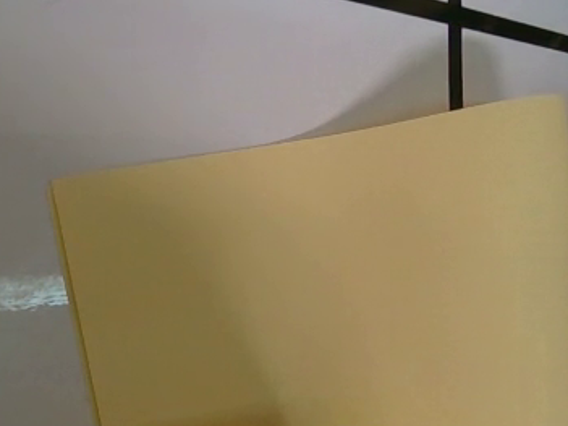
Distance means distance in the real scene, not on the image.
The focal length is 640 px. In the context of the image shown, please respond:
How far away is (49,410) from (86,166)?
3.0cm

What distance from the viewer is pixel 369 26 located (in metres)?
0.108

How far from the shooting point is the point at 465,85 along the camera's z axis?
0.402 ft

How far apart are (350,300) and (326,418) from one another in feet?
0.062

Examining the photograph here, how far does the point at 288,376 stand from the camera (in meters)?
0.096

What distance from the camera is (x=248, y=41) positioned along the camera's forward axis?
9.4 cm

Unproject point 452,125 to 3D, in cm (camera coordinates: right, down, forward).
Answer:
(3.0, -1.6, 11.6)

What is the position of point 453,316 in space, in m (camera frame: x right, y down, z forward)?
(0.031, 0.019, 0.117)

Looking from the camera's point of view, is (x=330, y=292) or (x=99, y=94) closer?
(x=99, y=94)

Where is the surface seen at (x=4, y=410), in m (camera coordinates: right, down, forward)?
(-0.033, 0.023, 0.073)

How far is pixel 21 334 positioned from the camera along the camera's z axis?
0.246ft

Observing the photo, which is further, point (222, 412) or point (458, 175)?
point (458, 175)

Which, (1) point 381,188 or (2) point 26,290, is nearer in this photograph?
(2) point 26,290

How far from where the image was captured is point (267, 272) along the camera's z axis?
9.5 centimetres

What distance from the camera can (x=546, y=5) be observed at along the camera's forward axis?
5.45 inches

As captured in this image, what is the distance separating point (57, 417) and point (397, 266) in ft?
0.194

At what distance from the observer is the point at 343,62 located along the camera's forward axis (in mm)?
105

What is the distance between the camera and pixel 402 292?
110 mm

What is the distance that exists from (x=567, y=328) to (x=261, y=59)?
8.7 cm
